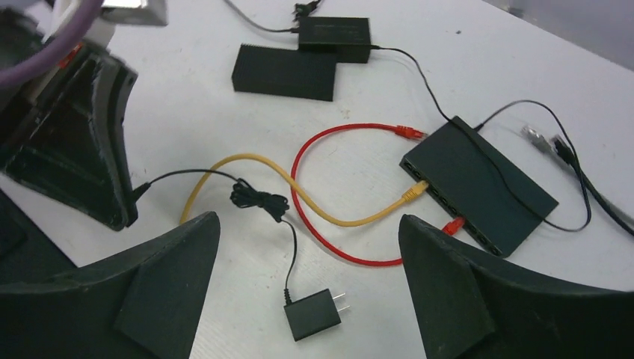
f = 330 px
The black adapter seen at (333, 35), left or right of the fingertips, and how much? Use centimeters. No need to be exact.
3 to the right
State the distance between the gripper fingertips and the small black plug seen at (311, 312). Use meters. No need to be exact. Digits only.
0.20
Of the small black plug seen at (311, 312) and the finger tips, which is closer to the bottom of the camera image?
the small black plug seen at (311, 312)
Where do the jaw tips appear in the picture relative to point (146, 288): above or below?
above
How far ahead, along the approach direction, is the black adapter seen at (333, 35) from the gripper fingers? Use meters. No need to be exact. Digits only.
0.37
